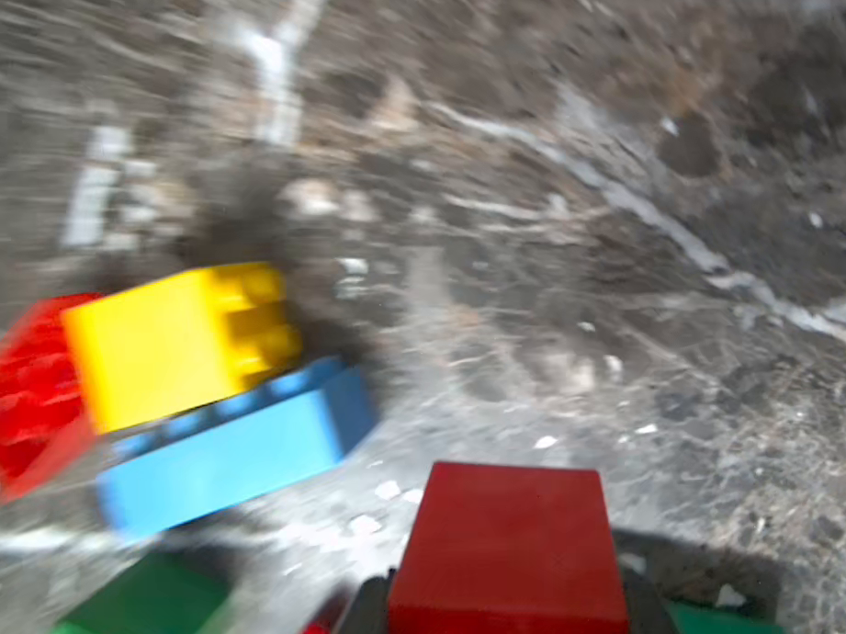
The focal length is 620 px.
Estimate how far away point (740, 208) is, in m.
0.173
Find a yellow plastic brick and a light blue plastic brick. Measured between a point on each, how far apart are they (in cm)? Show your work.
Yellow plastic brick: pixel (191, 338), depth ≈ 15.9 cm
Light blue plastic brick: pixel (277, 434), depth ≈ 15.8 cm
Gap across the image ≈ 3.2 cm
Depth gap = 15.9 - 15.8 = 0.1 cm
Straight-line distance = sqrt(gap across the image^2 + depth gap^2) = sqrt(3.2^2 + 0.1^2) = 3.2 cm
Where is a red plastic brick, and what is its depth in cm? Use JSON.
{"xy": [510, 621], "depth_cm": 8.1}
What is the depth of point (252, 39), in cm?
18.8
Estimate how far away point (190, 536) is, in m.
0.197
